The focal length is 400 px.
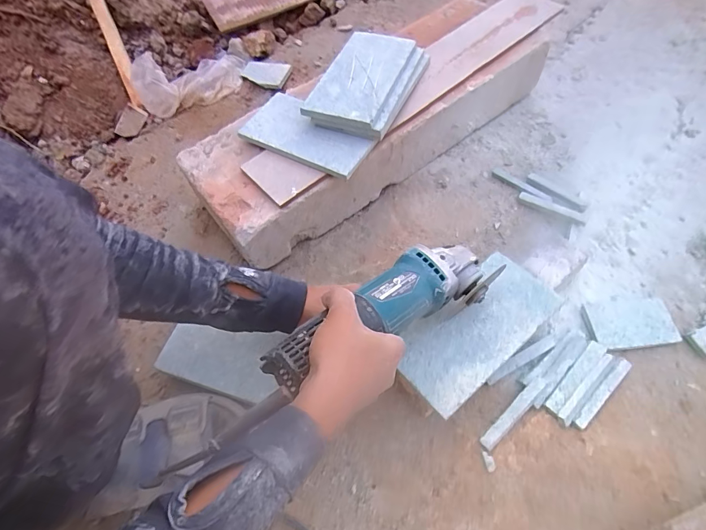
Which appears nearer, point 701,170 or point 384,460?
point 384,460

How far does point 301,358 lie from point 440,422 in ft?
0.725

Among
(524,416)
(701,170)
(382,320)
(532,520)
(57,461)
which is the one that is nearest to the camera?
(57,461)

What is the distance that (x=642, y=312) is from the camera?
1.615ft

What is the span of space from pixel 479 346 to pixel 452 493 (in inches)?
6.12

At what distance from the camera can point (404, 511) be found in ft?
1.340

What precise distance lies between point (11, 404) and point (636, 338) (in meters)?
0.575

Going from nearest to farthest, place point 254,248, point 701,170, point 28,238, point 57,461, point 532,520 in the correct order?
point 28,238
point 57,461
point 532,520
point 254,248
point 701,170

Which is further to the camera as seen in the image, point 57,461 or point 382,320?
point 382,320

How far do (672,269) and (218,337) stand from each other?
610mm

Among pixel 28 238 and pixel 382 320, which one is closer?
pixel 28 238

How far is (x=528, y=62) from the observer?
65.0cm

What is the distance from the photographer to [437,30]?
0.712 m

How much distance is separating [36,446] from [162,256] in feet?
0.720

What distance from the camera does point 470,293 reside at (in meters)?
0.427

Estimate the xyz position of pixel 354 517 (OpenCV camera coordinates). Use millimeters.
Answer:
(2, 262, 411)

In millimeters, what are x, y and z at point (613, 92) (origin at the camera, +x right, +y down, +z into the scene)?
(479, -316, 727)

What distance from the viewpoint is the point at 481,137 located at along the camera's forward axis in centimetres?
68.8

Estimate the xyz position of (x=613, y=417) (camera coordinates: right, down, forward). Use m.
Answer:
(0.293, 0.171, 0.446)

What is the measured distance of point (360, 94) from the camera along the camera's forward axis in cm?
53.6

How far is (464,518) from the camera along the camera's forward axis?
40.2cm

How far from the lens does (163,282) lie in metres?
0.380

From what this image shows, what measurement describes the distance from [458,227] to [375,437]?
12.62 inches
